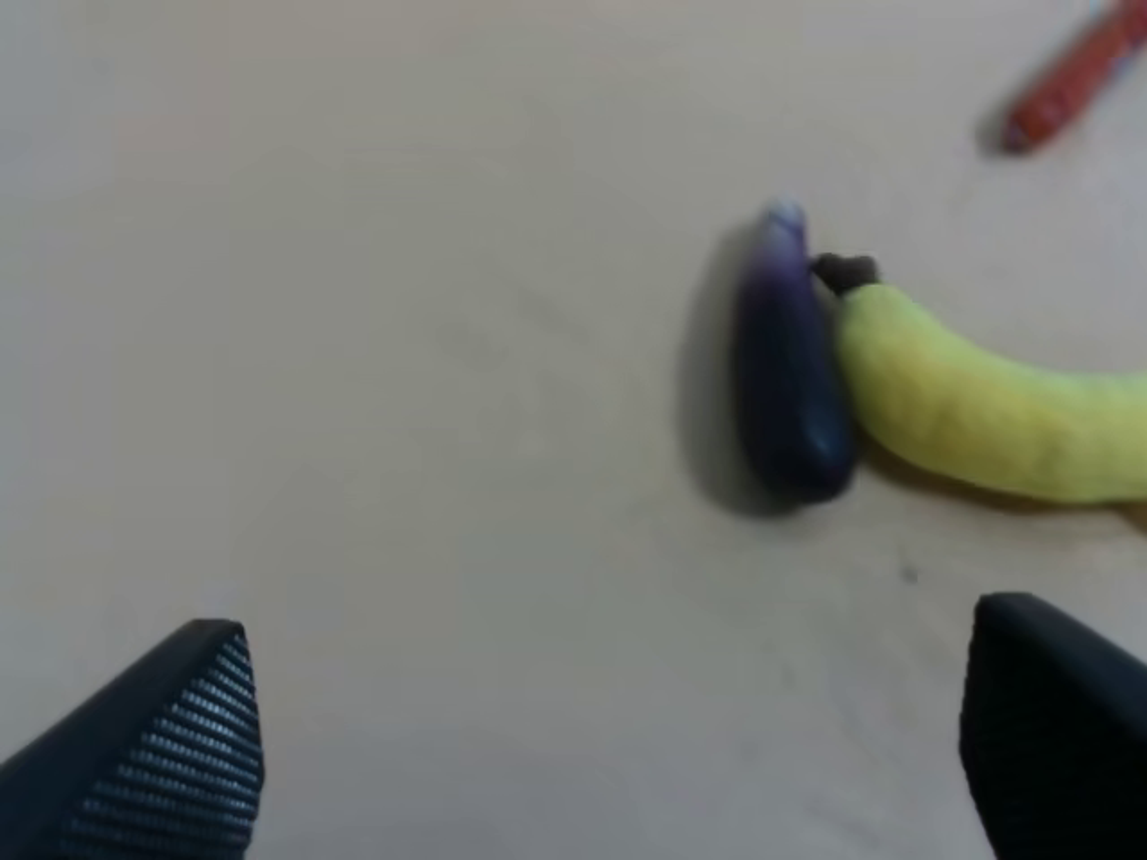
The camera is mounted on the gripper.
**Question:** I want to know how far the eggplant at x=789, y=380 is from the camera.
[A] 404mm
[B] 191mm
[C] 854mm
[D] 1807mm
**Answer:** [A] 404mm

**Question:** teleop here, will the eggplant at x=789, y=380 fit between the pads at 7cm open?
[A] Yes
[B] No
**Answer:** [A] Yes

